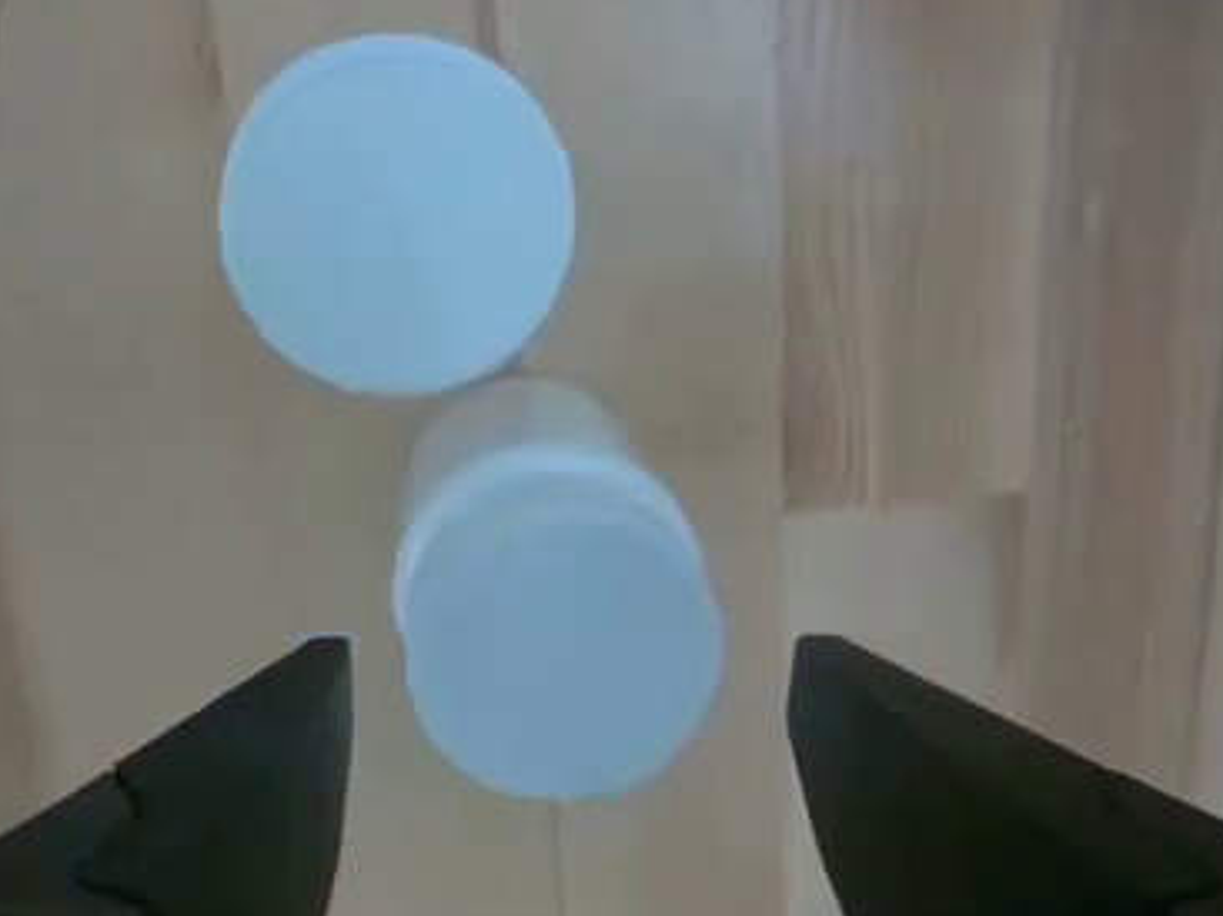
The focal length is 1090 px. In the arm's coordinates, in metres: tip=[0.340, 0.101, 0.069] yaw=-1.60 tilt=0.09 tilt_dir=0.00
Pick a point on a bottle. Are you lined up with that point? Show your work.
Bottle: at (559, 626)
Going straight down, the gripper lands at: (564, 640)
Offset right in the image ≈ 0.000 m
Offset up in the image ≈ 0.001 m
Image right, in the arm's axes = (cos(yaw), sin(yaw)) = (cos(-1.60), sin(-1.60)) = (-0.029, -1.000)
Image up, in the arm's axes = (-sin(yaw), cos(yaw)) = (1.000, -0.029)
Move = offset right * image right + offset up * image up = 0.000 * (-0.029, -1.000) + 0.001 * (1.000, -0.029) = (0.001, 0.000) m
New position = tip + move = (0.340, 0.101) + (0.001, 0.000) = (0.341, 0.101) m
Length of the move = sqrt(0.001^2 + 0.000^2) = 0.001 m
Lined up (within 0.02 m)? 0.001 < 0.02, so yes
